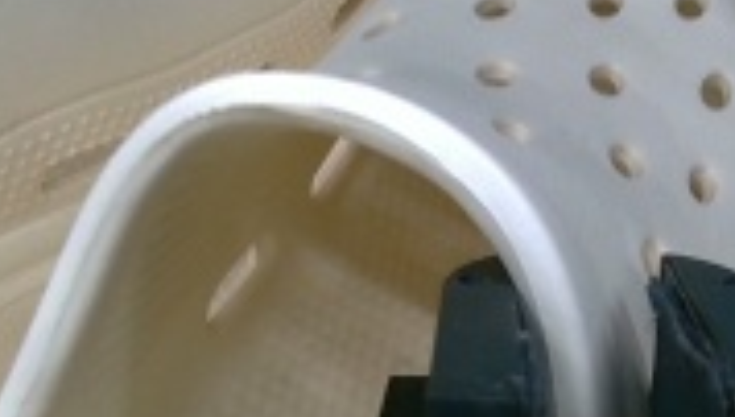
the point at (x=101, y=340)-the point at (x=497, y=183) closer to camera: the point at (x=497, y=183)
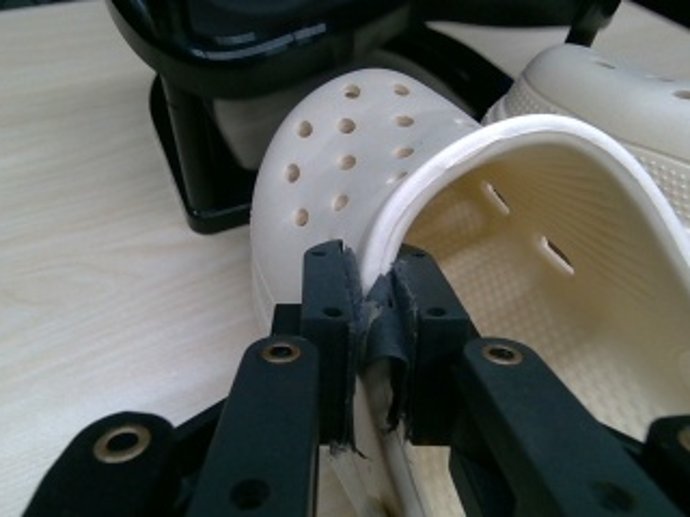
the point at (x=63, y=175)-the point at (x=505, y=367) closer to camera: the point at (x=505, y=367)
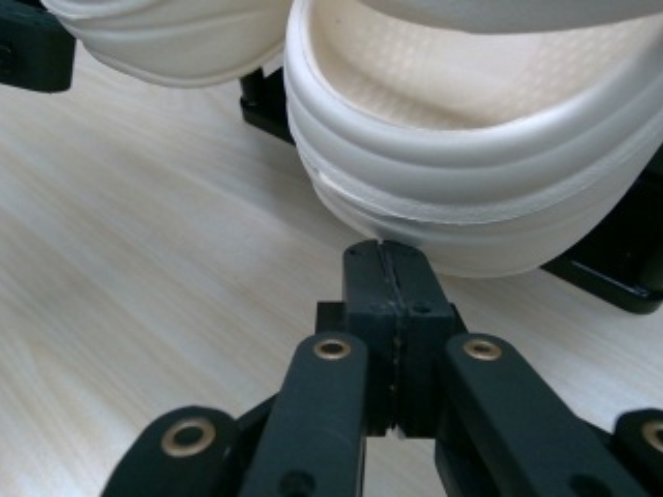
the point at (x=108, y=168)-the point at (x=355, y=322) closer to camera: the point at (x=355, y=322)
